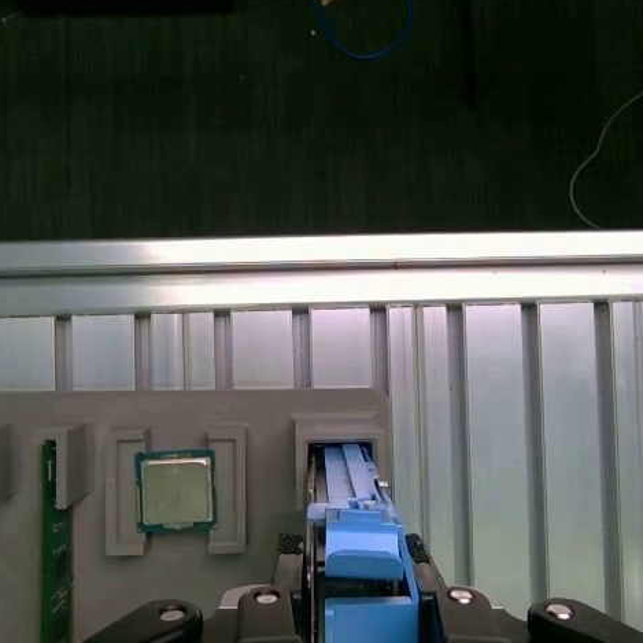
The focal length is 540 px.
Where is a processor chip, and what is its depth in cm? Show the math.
Position in the image: (174, 479)
Edge pixels: (174, 451), (176, 530)
Size in pixels = sqrt((176 - 174)^2 + (530 - 451)^2) = 79 px
Actual size: about 3.6 cm
Distance from the camera = focal length * actual size / size in pixels = 540 * 3.6 / 79 = 24.6 cm
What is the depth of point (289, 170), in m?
1.097
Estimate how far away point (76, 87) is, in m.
1.080
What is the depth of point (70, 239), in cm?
107.5
